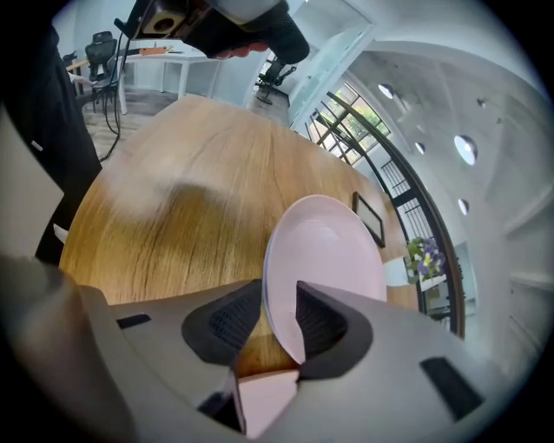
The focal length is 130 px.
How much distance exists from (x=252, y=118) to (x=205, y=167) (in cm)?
22.5

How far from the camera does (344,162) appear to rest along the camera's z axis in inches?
16.99

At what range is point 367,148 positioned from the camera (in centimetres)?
440.0

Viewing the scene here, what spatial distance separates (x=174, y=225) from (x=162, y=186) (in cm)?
5.8

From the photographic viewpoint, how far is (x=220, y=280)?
0.420 ft

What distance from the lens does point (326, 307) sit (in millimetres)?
66

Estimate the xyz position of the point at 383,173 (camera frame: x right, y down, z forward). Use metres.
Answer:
(4.656, -2.101, 4.571)

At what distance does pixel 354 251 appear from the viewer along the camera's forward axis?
20.9cm

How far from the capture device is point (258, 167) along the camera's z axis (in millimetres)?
220

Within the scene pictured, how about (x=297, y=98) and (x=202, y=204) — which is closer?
(x=202, y=204)

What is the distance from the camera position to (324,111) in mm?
2794

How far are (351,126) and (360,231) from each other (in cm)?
550.5

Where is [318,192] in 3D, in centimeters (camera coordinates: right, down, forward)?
(8.7, -6.2, 26.6)

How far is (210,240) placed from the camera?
0.460ft

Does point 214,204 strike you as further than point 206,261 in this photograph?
Yes

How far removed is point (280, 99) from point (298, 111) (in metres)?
1.874

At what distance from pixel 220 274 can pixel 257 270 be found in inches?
1.65

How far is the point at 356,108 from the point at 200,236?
5640mm

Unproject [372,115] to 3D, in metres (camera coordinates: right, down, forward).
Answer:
(3.398, -3.742, 3.201)

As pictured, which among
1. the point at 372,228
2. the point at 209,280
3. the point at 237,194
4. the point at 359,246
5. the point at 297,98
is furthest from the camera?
the point at 297,98

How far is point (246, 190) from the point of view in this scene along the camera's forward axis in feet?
0.621

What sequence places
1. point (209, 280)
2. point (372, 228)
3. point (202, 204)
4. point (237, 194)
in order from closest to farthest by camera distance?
1. point (209, 280)
2. point (202, 204)
3. point (237, 194)
4. point (372, 228)

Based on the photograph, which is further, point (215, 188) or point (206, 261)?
point (215, 188)
